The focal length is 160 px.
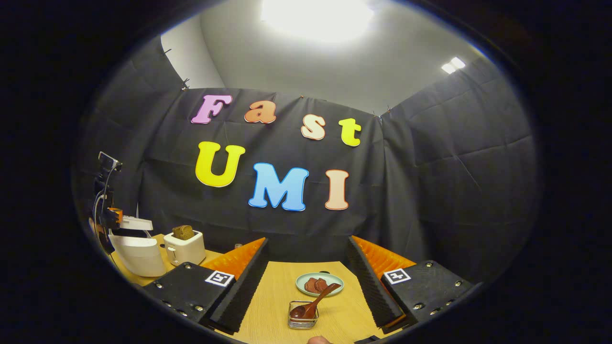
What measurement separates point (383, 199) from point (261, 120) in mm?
1066

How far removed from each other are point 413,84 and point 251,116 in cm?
267.6

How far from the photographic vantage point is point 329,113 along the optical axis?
1.220 meters

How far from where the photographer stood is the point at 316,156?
105.9 centimetres

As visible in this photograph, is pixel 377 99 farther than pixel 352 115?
Yes

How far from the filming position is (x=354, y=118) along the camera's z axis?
1269mm

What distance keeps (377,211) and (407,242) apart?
332 millimetres

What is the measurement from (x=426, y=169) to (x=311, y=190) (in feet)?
2.521

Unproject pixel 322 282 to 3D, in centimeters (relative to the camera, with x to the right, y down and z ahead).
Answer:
(6.8, 51.3, 48.8)

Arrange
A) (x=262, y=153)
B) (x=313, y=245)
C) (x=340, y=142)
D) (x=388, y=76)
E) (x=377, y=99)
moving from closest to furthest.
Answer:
(x=313, y=245)
(x=262, y=153)
(x=340, y=142)
(x=388, y=76)
(x=377, y=99)

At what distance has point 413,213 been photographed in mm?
731

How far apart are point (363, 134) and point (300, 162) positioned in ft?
2.035

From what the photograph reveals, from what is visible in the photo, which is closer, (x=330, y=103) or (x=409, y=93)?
(x=330, y=103)

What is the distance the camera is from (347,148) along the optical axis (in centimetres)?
113.7

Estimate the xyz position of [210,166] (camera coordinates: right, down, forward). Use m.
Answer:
(-0.614, -0.058, 0.847)

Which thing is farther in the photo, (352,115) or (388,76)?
(388,76)

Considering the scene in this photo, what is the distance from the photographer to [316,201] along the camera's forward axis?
963mm

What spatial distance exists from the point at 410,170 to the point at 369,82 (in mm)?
2150

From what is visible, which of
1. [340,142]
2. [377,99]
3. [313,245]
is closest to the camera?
[313,245]

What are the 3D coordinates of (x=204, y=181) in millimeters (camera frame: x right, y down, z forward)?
(-644, 53, 820)

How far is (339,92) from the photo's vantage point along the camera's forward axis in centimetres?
245.2

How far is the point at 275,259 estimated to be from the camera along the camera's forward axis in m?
0.804

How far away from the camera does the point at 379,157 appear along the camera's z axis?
43.90 inches
